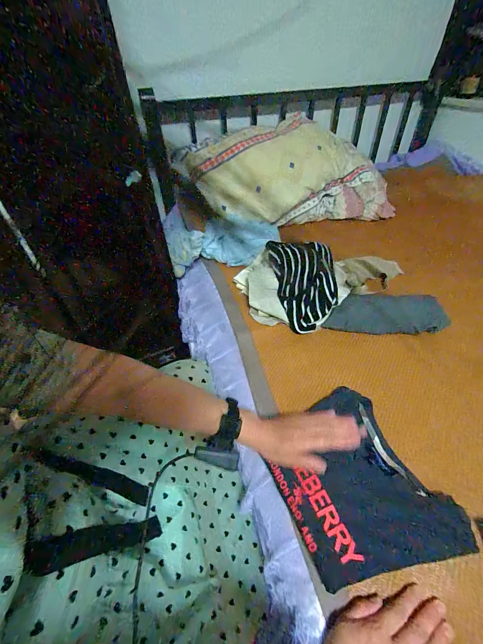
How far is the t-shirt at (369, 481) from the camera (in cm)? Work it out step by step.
Endpoints: (336, 388), (421, 565)
Actual size: about 31.0 cm
Size in pixels = sqrt((421 - 336)^2 + (565 - 388)^2) = 196 px
Focal length: about 280 px
Distance from the camera = focal length * actual size / size in pixels = 280 * 31.0 / 196 = 44.3 cm
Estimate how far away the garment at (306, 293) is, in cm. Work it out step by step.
Endpoints: (282, 242), (306, 333)
Actual size: about 24.5 cm
Size in pixels = sqrt((306 - 282)^2 + (333 - 242)^2) = 94 px
Distance from the camera = focal length * actual size / size in pixels = 280 * 24.5 / 94 = 73.0 cm
